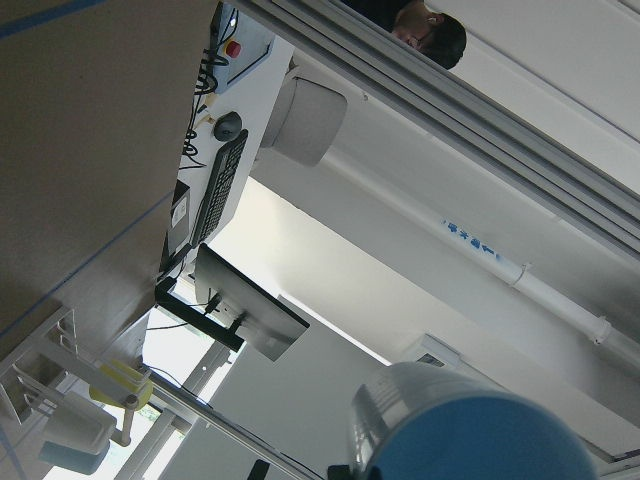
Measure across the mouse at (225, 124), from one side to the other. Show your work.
Real size ~ 6.4 cm
Edge pixels: (222, 116), (233, 139)
Size in the image = sqrt((233 - 222)**2 + (139 - 116)**2) = 25 px
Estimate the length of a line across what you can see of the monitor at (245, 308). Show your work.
Real size ~ 31.7 cm
Edge pixels: (195, 270), (292, 343)
Size in the image = sqrt((292 - 195)**2 + (343 - 270)**2) = 121 px
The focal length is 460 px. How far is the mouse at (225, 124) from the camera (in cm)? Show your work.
Depth = focal length * real size / size in the image = 460 * 6.4 / 25 = 117.8 cm
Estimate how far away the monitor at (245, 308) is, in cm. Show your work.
Depth = focal length * real size / size in the image = 460 * 31.7 / 121 = 120.5 cm
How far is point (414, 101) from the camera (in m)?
0.510
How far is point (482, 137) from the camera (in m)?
0.506
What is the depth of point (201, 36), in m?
0.590
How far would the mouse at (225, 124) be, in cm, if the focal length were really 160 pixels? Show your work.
Depth = focal length * real size / size in the image = 160 * 6.4 / 25 = 41.0 cm
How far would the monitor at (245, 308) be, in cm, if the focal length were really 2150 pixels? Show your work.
Depth = focal length * real size / size in the image = 2150 * 31.7 / 121 = 563.3 cm
